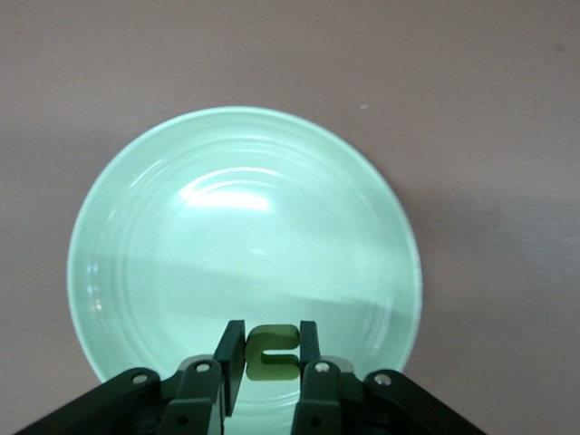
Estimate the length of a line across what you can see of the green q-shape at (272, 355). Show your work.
Real size ≈ 2.3 cm
Edge pixels: (272, 324), (272, 379)
Size in pixels = 379 - 324 = 55 px
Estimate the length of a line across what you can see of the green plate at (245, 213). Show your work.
Real size ≈ 19.3 cm
Edge pixels: (71, 245), (413, 239)
Size in pixels = √((413 - 71)² + (245 - 239)²) = 342 px
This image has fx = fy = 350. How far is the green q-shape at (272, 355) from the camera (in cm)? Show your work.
Depth = focal length × real size / size in pixels = 350 × 2.3 / 55 = 14.6 cm
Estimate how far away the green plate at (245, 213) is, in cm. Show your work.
Depth = focal length × real size / size in pixels = 350 × 19.3 / 342 = 19.8 cm
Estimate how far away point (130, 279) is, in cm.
22.0
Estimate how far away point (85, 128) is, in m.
0.225
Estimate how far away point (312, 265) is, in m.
0.213
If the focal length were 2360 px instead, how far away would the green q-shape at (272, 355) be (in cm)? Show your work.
Depth = focal length × real size / size in pixels = 2360 × 2.3 / 55 = 98.7 cm
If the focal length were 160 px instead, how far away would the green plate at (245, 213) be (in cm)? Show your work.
Depth = focal length × real size / size in pixels = 160 × 19.3 / 342 = 9.0 cm
